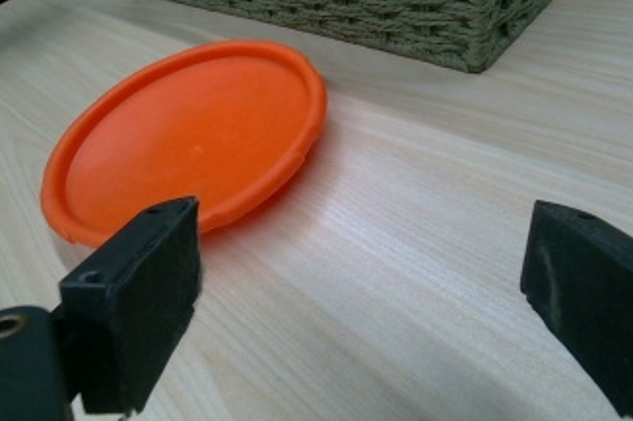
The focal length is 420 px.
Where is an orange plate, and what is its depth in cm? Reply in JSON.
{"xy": [200, 129], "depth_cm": 23.7}
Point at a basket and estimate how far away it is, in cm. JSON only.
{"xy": [439, 8], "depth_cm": 20.5}
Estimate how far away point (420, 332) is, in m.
0.14
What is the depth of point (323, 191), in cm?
19.2
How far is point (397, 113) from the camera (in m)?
0.21
